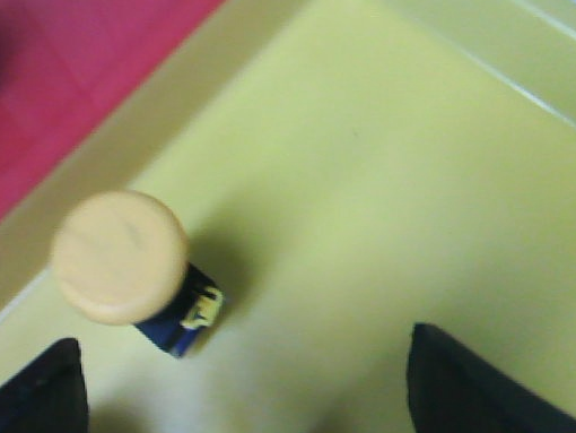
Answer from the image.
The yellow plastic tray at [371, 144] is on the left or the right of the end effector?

Right.

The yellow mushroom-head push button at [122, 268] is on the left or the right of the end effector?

Left.

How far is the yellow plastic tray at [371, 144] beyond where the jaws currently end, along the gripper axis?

13.4 centimetres.

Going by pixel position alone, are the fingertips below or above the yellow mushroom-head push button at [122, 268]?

Below.

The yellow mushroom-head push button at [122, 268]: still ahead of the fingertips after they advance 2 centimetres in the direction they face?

Yes.

